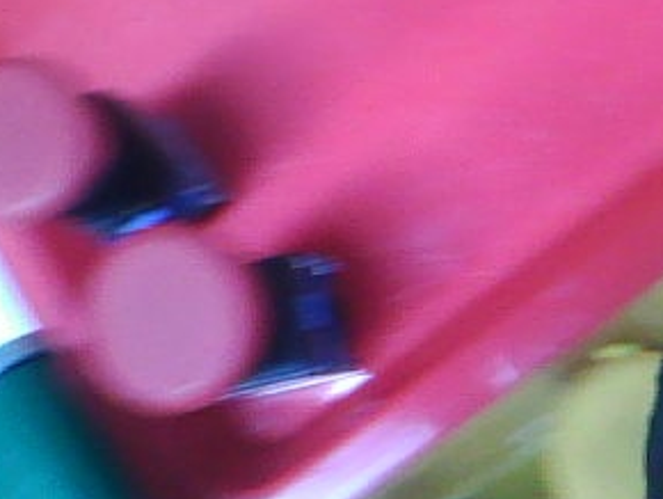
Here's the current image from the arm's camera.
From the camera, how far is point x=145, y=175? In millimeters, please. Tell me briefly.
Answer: The range from the camera to point x=145, y=175 is 272 mm.
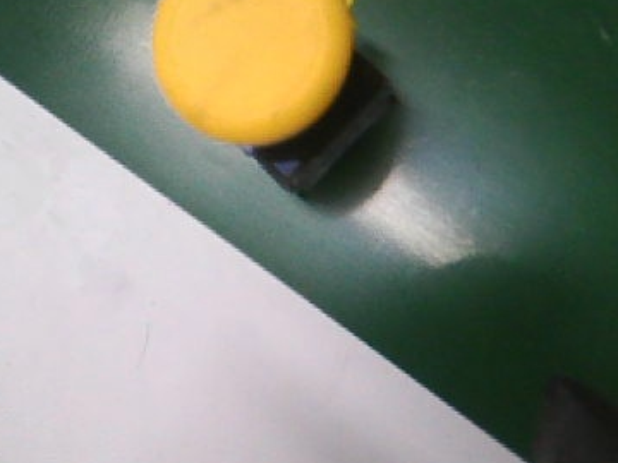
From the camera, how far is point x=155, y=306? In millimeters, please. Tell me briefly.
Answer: The range from the camera to point x=155, y=306 is 299 mm.
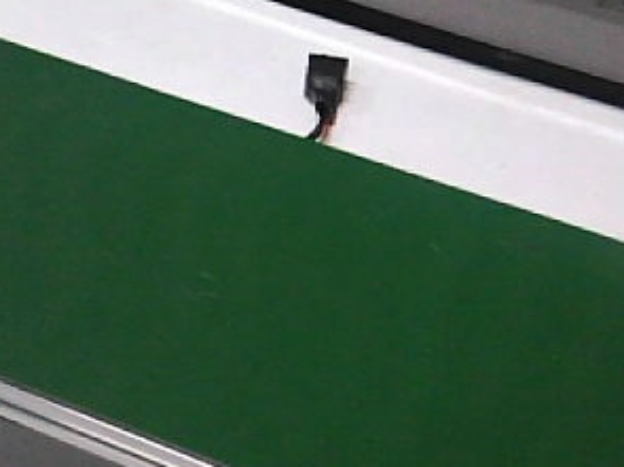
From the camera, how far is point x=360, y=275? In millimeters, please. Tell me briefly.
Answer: The range from the camera to point x=360, y=275 is 359 mm.
